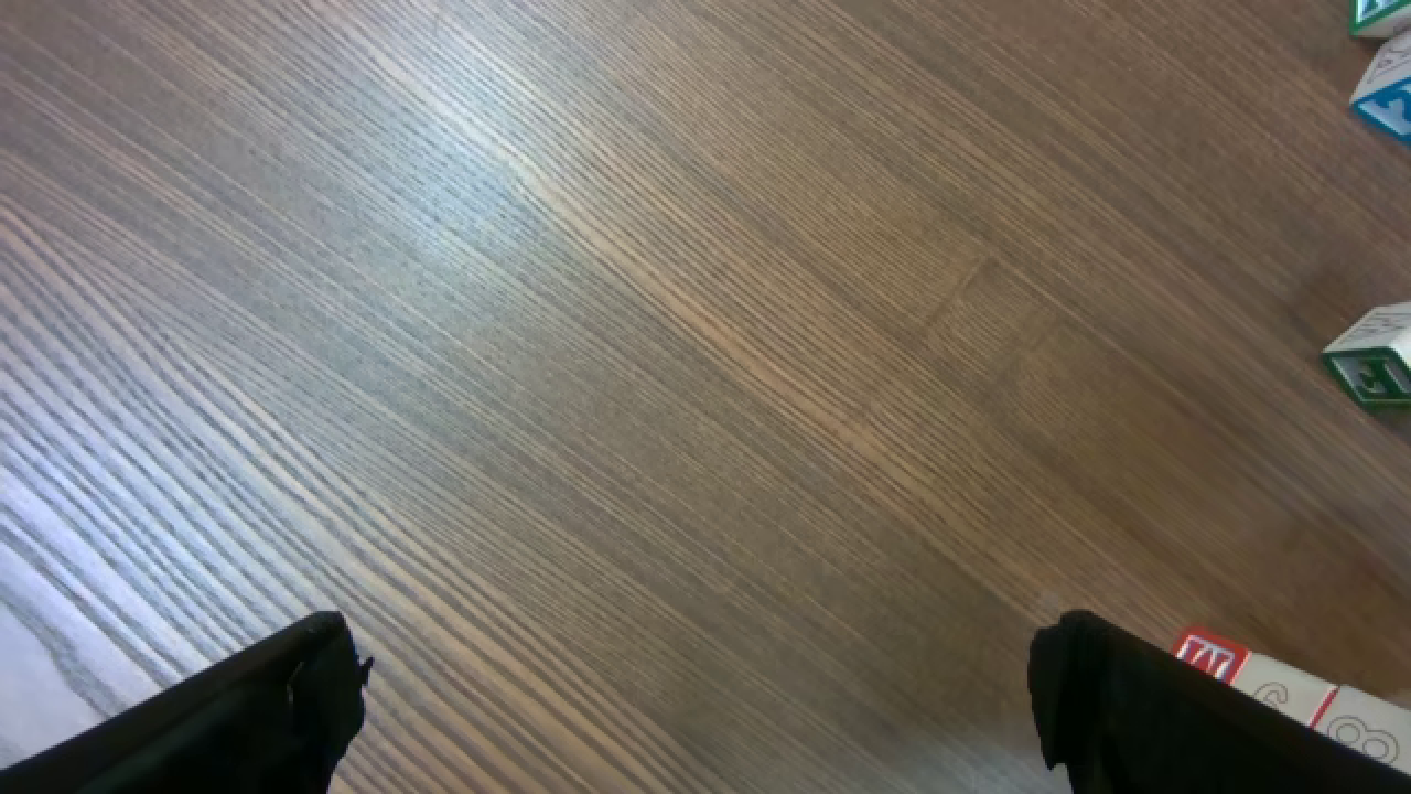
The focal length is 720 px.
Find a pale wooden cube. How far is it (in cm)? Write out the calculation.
Pixel: (1370, 353)
Endpoints: (1366, 314), (1366, 406)
Size in the image = 406 − 314 = 92 px
Real size ≈ 3.7 cm
Depth = focal length × real size ÷ size in the image = 720 × 3.7 ÷ 92 = 29.0 cm
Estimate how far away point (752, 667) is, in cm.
27.2
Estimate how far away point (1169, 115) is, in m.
0.29
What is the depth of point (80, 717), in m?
0.25
